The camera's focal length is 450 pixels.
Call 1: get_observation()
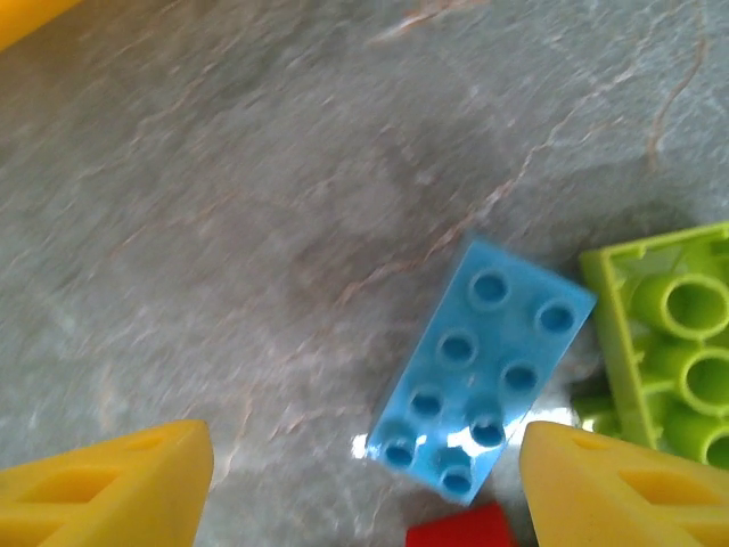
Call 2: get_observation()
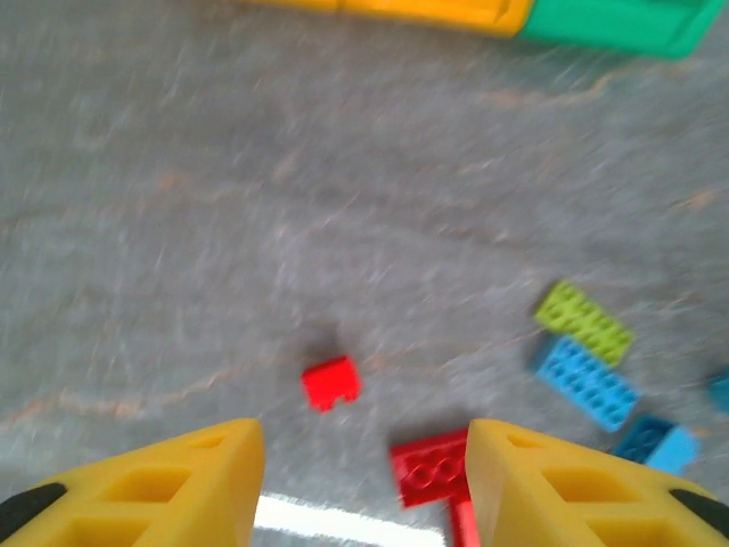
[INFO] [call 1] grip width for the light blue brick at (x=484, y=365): 3.0cm.
